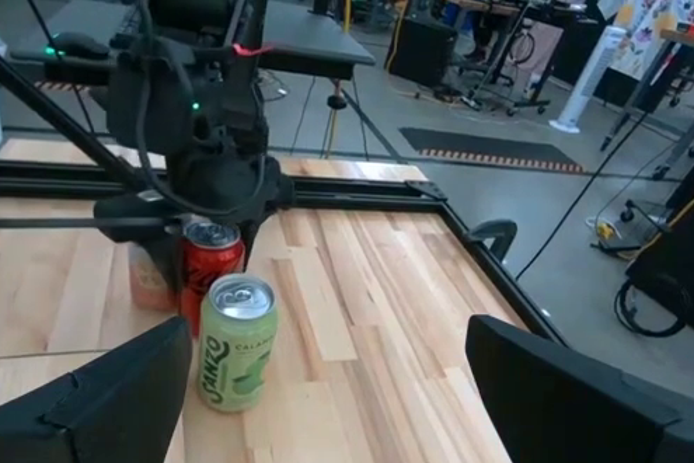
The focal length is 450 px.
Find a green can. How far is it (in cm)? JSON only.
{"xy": [237, 330], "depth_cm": 35.8}
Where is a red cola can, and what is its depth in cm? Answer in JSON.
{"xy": [213, 243], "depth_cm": 42.7}
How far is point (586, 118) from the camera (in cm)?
478.4
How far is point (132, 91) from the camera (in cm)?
30.3
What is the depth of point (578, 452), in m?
0.071
